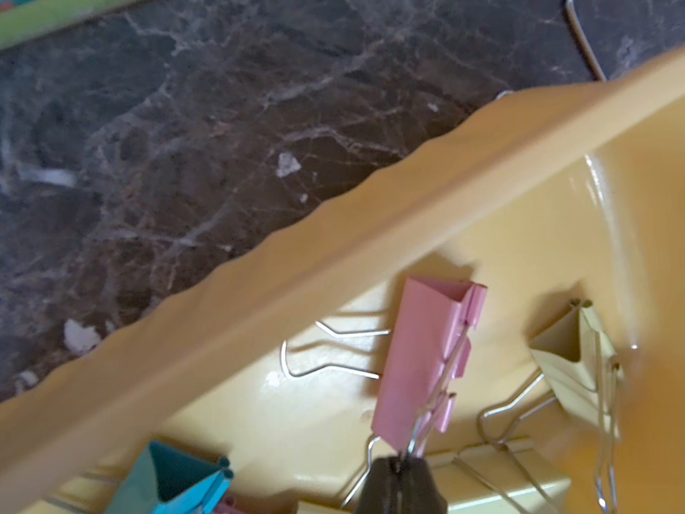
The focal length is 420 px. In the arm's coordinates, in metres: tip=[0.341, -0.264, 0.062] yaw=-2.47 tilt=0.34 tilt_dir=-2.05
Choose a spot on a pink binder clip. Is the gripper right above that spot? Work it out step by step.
Pink binder clip: pixel (422, 361)
Going straight down, the gripper lands at: (356, 364)
Offset right in the picture ≈ 0.015 m
Offset up in the picture ≈ 0.011 m
Picture right, in the arm's axes = (cos(yaw), sin(yaw)) = (cos(-2.47), sin(-2.47)) = (-0.783, -0.622)
Picture up, in the arm's axes = (-sin(yaw), cos(yaw)) = (0.622, -0.783)
Move = offset right · picture right + offset up · picture up = 0.015 · (-0.783, -0.622) + 0.011 · (0.622, -0.783) = (-0.005, -0.018) m
Target = tip + move = (0.341, -0.264) + (-0.005, -0.018) = (0.336, -0.282) m
Distance to move = √((-0.005)² + (-0.018)²) = 0.019 m
Lined up (within 0.02 m)? 0.019 < 0.02, so yes
